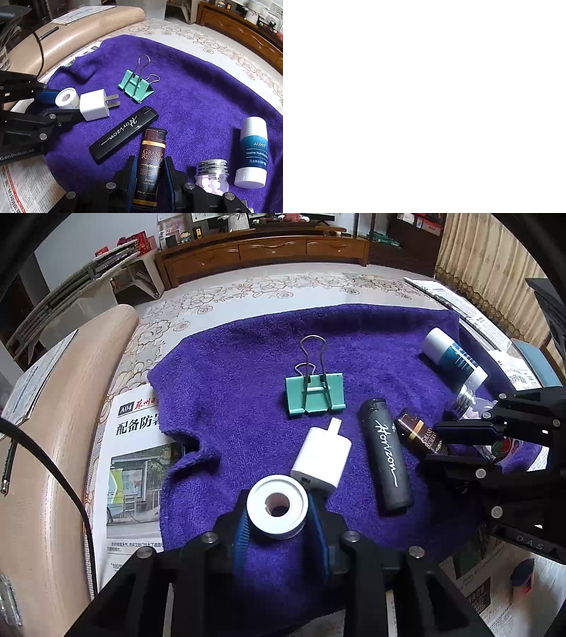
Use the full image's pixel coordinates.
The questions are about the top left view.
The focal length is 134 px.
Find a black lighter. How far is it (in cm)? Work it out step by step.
Pixel: (123, 131)
Opposite edges: (92, 157), (154, 109)
Size in pixels = sqrt((154 - 92)^2 + (157 - 109)^2) = 78 px
Real size: about 8.0 cm
Distance from the camera = focal length * real size / size in pixels = 134 * 8.0 / 78 = 13.7 cm
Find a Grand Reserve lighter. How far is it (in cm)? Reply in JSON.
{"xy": [152, 163], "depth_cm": 11.6}
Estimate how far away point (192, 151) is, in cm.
13.2
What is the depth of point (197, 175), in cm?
10.5
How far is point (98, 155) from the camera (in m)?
0.12
